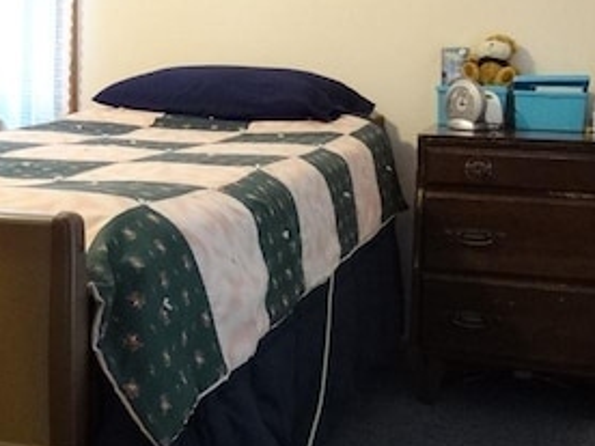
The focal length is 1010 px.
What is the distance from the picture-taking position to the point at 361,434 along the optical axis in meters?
2.46

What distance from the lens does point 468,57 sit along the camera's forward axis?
2.90 metres

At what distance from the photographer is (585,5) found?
2.88 m

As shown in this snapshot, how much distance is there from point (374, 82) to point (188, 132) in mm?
664

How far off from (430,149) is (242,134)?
18.6 inches

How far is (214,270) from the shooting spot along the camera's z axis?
1458 millimetres

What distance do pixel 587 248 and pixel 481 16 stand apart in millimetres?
795

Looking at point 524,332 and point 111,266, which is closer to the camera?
point 111,266

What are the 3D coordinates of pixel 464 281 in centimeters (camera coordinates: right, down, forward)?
(40, 14, 259)

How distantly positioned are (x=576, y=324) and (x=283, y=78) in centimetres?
99

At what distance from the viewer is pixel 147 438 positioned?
46.5 inches

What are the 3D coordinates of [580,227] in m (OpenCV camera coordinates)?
(0.66, 0.01, 2.51)

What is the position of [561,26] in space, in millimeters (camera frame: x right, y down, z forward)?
(725, -548, 2899)

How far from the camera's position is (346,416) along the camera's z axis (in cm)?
257

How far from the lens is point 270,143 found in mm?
2444

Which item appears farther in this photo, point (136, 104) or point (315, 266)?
point (136, 104)

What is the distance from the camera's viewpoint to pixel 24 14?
3.20m

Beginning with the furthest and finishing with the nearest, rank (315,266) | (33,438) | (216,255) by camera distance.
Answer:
(315,266), (216,255), (33,438)

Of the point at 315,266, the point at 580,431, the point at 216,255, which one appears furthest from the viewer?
the point at 580,431

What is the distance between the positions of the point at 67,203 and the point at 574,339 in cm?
150

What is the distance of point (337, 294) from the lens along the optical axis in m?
2.29

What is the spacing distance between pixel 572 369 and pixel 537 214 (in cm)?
38

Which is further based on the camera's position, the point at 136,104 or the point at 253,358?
the point at 136,104
